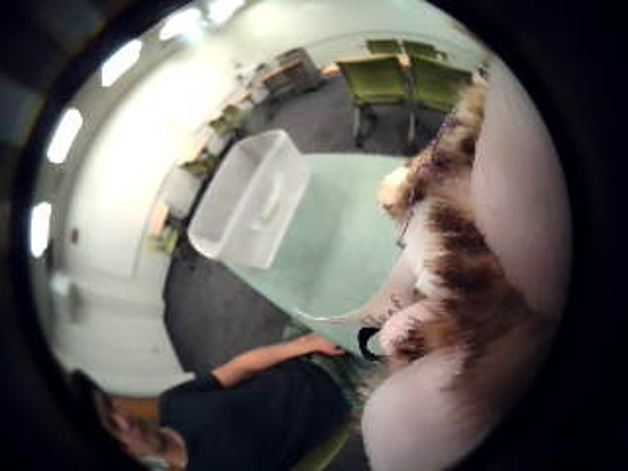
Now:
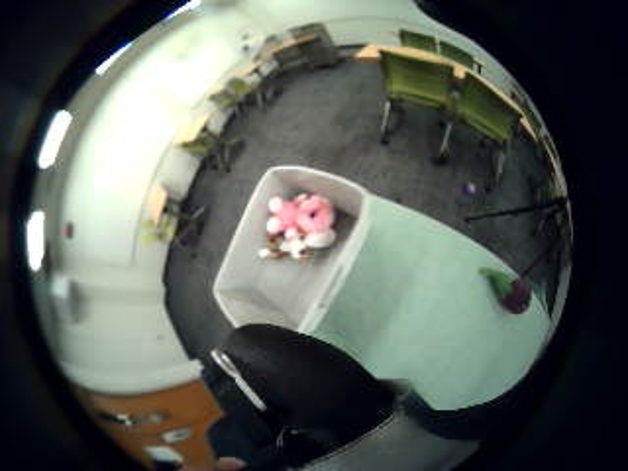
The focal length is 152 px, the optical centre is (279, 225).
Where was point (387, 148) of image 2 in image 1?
[361, 149]
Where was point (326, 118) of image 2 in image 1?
[310, 134]
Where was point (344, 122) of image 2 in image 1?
[325, 136]
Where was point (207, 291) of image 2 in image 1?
[204, 303]
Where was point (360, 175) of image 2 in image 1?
hidden
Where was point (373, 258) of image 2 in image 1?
[322, 192]
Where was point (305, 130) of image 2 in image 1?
hidden
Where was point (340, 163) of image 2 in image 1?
hidden
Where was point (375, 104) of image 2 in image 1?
[352, 115]
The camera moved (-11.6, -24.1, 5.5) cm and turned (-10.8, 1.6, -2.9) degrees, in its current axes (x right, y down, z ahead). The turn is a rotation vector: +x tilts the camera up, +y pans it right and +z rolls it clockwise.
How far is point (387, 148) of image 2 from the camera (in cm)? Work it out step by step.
In image 1: (361, 149)
Lens distortion: too large to triangulate
Depth ≈ 102.8 cm
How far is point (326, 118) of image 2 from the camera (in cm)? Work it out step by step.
In image 1: (310, 134)
Lens distortion: too large to triangulate
Depth ≈ 139.4 cm
